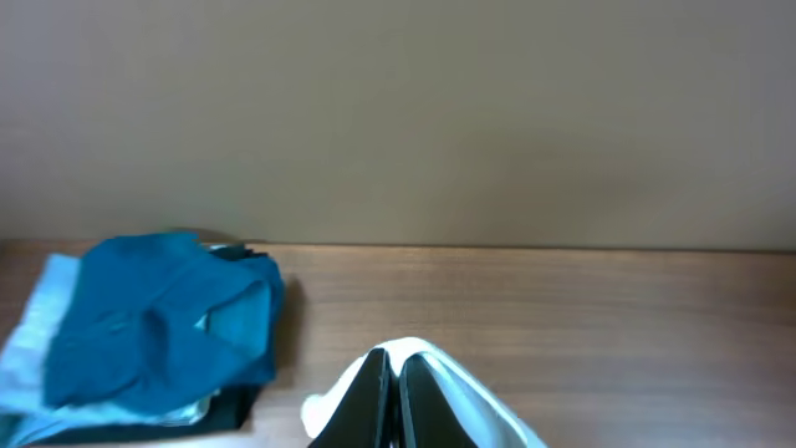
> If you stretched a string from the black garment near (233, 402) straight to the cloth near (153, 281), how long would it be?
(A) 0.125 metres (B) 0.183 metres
(B)
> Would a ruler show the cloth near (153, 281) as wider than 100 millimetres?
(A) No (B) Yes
(B)
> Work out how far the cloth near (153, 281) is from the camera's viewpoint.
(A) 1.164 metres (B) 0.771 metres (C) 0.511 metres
(C)
